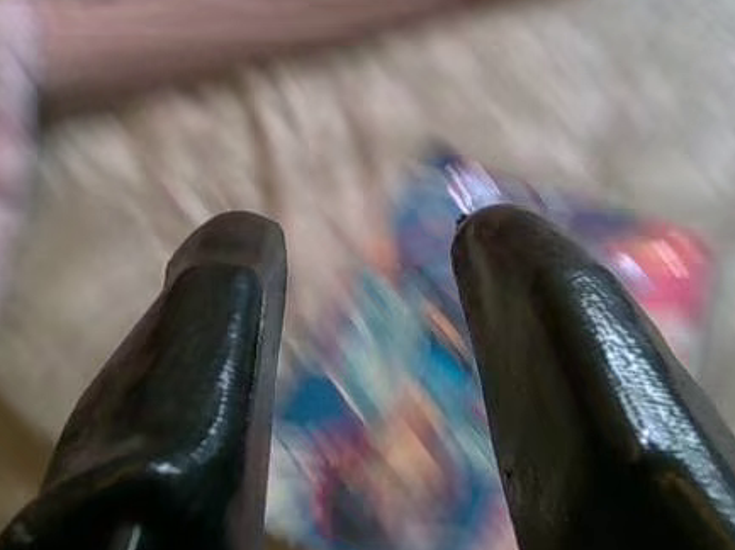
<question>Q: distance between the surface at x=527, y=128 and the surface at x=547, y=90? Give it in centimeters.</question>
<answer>4.1 centimeters.</answer>
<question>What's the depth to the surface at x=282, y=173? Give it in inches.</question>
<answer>14.8 inches.</answer>
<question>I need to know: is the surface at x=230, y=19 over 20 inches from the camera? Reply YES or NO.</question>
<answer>NO.</answer>
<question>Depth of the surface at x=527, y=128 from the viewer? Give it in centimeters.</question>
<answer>39.6 centimeters.</answer>
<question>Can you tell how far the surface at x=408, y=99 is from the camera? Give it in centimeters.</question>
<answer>41.4 centimeters.</answer>
